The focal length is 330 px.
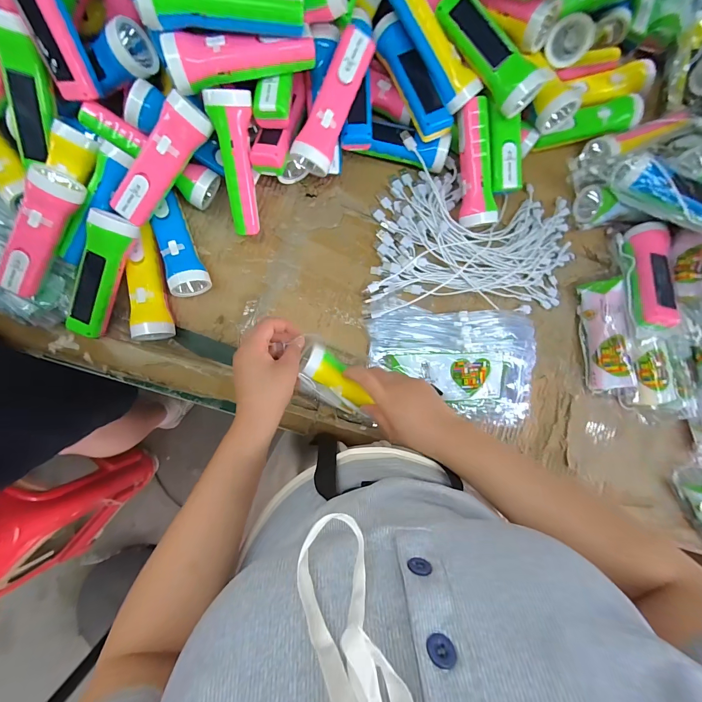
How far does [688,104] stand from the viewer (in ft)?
1.72

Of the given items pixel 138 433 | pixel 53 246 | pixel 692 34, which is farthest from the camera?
pixel 138 433

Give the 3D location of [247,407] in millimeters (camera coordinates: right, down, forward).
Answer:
(-104, 56, 334)

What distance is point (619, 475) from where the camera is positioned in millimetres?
542

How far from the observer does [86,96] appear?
392 millimetres

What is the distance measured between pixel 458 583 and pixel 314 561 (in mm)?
77

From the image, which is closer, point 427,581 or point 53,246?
point 427,581

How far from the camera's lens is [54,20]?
0.35 meters

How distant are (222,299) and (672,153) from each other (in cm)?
73.7

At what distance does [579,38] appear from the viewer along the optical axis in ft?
1.45

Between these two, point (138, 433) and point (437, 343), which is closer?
point (437, 343)

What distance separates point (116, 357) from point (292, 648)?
445mm

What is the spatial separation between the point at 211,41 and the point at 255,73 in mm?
49

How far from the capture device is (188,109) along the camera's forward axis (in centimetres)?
37.0

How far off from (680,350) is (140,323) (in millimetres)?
780

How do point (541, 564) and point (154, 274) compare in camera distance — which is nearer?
point (541, 564)

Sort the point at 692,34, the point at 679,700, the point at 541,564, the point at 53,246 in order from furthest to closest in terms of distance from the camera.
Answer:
the point at 692,34 → the point at 53,246 → the point at 541,564 → the point at 679,700

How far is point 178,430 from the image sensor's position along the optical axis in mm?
1272

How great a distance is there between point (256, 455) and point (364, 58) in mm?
485

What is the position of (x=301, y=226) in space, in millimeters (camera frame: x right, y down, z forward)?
(-75, -187, 503)

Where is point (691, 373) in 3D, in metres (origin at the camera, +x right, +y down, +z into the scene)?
(0.512, 0.035, 0.502)

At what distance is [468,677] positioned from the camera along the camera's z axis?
0.14 m

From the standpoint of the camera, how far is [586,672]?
0.14 meters
